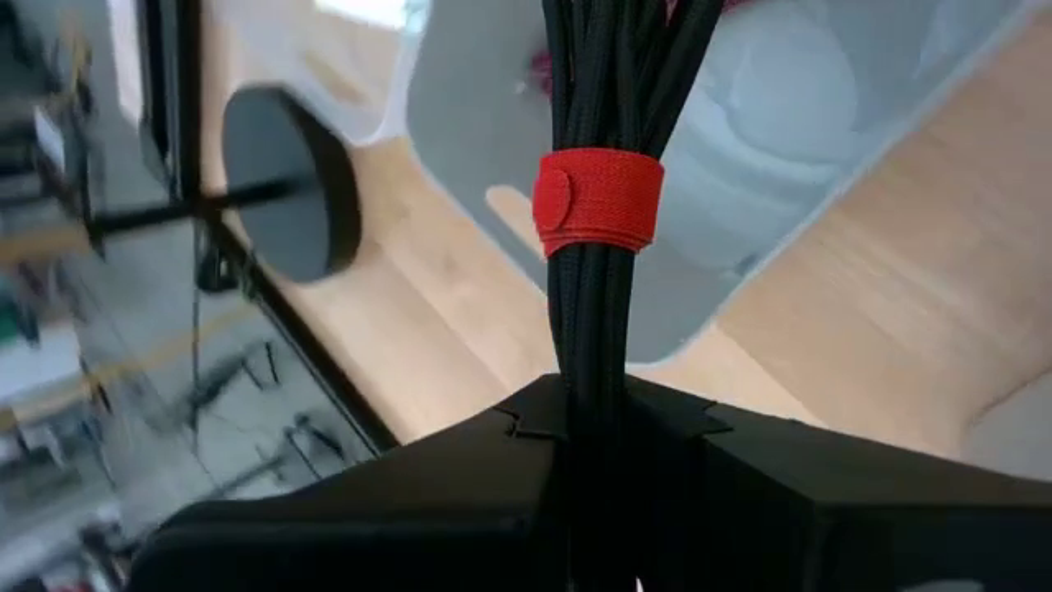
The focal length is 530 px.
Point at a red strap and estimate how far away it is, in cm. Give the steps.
Position in the image: (600, 199)
Edge pixels: (533, 203), (658, 203)
Size in the image = 658 - 533 = 125 px
Real size ≈ 2.1 cm
Depth = focal length × real size / size in the image = 530 × 2.1 / 125 = 8.9 cm
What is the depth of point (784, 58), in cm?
19.2
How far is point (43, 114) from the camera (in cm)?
331.5
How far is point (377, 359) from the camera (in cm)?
44.6
